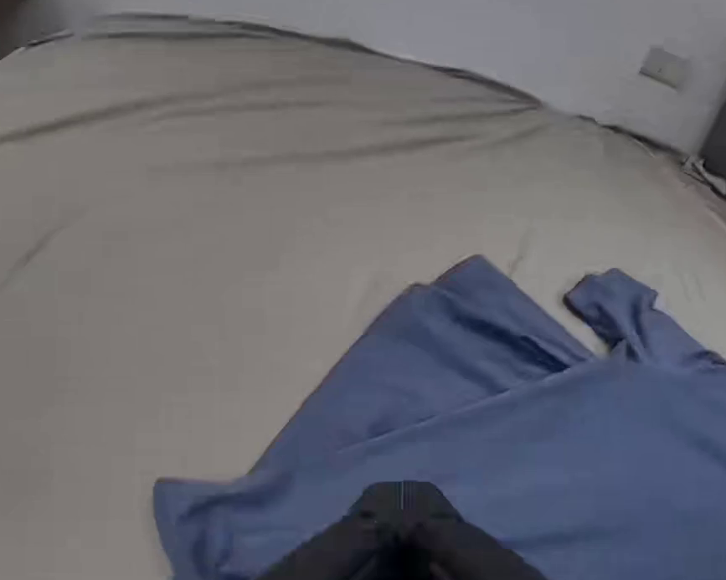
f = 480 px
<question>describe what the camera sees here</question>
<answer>A blue piece of clothing lies on a wrinkled beige sheet, with a pale wall behind it and the dark gripper at the bottom edge.</answer>
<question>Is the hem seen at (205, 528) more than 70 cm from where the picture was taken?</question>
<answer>no</answer>
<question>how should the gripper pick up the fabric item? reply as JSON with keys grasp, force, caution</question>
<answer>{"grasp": "pinch a raised fold or a loose edge", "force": "light but firm enough not to slip", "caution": "don't pinch the sheet underneath, and lift slowly"}</answer>
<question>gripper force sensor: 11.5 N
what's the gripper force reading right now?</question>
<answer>11.5 N</answer>
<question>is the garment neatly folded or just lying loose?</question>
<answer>It's lying loose and rumpled, with parts of it folded over.</answer>
